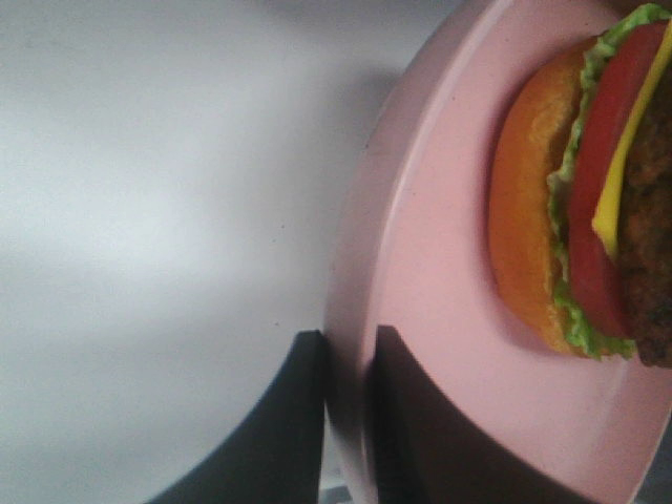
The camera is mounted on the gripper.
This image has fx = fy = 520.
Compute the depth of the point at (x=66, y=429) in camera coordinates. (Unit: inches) 7.6
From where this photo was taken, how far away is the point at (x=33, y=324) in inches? 7.1
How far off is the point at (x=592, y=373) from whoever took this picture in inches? 8.2
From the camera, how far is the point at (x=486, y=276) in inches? 6.9
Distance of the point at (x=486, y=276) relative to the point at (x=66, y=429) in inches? 6.3
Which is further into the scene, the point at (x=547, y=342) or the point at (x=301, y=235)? point at (x=301, y=235)
